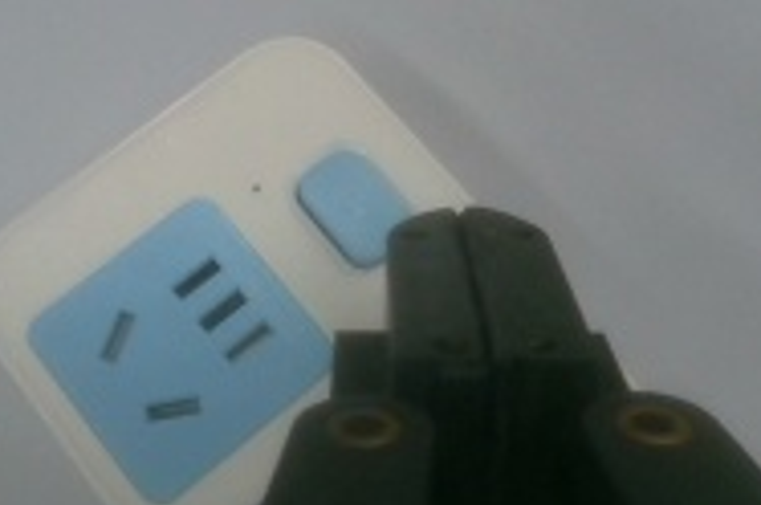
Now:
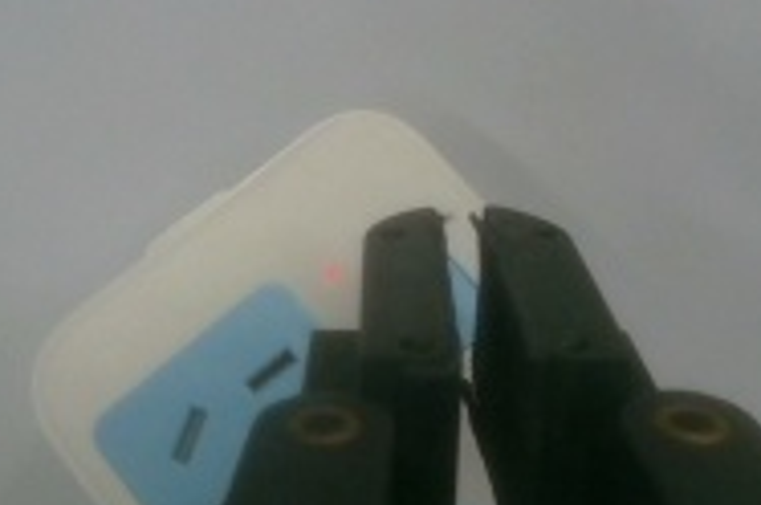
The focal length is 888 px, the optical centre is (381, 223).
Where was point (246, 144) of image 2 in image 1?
[192, 79]
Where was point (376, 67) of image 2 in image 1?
[321, 7]
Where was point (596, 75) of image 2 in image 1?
[534, 18]
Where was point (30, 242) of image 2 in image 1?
out of view
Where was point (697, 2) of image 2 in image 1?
out of view
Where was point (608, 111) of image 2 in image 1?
[544, 53]
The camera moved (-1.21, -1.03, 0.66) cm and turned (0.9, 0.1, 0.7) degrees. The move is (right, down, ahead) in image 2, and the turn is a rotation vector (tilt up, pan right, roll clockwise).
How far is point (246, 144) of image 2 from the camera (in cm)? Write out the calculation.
In image 1: (192, 79)
Lens distortion: small
Corrected for the turn = (192, 79) rotated by (-0.9, -0.1, -0.7) degrees = (189, 96)
Shift in x = 189 − 246 = -57 px
Pixels from centre = 189 − 381 = -192 px
Depth = (focal length × move right − pixels from centre × move ahead) / shift = (888 × (-1.21) − (-192) × 0.66) / (-57) = (-1074.48 − (-126.72)) / (-57) = -947.76 / (-57) = 16.6 cm
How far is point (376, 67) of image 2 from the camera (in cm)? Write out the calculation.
In image 1: (321, 7)
Lens distortion: small
Corrected for the turn = (321, 7) rotated by (-0.9, -0.1, -0.7) degrees = (317, 22)
Shift in x = 317 − 376 = -59 px
Pixels from centre = 317 − 381 = -64 px
Depth = (focal length × move right − pixels from centre × move ahead) / shift = (888 × (-1.21) − (-64) × 0.66) / (-59) = (-1074.48 − (-42.24)) / (-59) = -1032.24 / (-59) = 17.5 cm
